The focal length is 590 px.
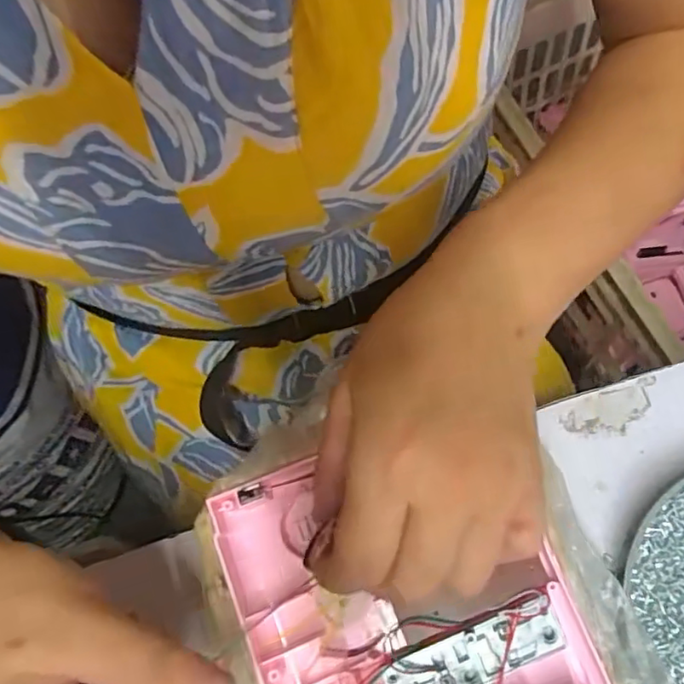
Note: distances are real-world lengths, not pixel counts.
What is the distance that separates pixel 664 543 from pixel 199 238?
0.247 meters

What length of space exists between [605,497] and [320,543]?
0.146 meters

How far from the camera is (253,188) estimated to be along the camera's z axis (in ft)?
0.727

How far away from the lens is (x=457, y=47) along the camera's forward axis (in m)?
0.205

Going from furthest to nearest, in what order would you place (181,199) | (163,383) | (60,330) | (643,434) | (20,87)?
(60,330) > (163,383) > (643,434) > (181,199) > (20,87)

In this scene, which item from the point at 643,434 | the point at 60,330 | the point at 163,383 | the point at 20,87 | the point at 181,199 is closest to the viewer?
the point at 20,87

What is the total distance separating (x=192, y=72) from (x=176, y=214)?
0.163 feet

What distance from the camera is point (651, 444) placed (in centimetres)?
28.6

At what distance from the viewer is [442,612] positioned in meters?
0.239

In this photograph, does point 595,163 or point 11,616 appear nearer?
point 11,616

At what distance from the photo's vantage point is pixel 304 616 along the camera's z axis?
25.9cm

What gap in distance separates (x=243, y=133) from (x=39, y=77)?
0.053 m

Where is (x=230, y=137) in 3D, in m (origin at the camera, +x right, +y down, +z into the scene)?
(-0.032, -0.063, 0.205)

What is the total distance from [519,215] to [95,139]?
14.4 cm

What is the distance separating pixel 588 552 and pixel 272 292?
20.0 cm

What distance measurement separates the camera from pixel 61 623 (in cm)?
20.6

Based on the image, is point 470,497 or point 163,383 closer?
point 470,497

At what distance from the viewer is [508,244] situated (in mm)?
226

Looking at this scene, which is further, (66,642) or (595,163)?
(595,163)

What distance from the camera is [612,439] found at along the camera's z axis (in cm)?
29.0

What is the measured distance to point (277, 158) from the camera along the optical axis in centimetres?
21.4

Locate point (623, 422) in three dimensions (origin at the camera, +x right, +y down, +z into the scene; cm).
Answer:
(15.2, 4.4, 29.1)

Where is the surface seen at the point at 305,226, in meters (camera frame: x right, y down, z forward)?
(-0.011, -0.044, 0.246)
